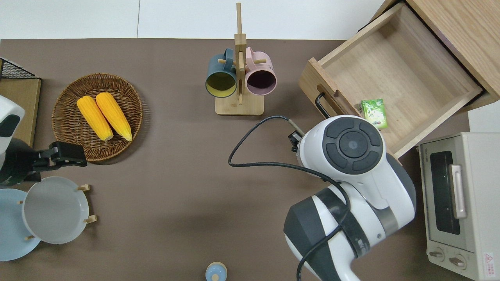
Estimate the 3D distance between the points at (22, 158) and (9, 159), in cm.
2.1
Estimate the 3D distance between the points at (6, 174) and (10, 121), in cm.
7.8
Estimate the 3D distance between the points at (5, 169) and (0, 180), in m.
0.019
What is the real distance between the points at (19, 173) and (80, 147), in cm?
9.9
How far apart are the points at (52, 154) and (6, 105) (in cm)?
10.5
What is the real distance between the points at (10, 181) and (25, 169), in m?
0.023
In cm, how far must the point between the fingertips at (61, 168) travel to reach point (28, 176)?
5.0
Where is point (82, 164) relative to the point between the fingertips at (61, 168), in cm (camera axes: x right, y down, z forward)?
4.9, -0.9, -1.3
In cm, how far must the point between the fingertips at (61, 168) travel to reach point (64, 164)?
7.1
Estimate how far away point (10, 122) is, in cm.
34.5
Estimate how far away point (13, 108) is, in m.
0.344
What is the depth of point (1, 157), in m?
0.347
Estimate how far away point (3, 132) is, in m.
0.341
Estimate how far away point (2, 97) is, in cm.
35.1
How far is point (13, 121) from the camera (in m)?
0.349
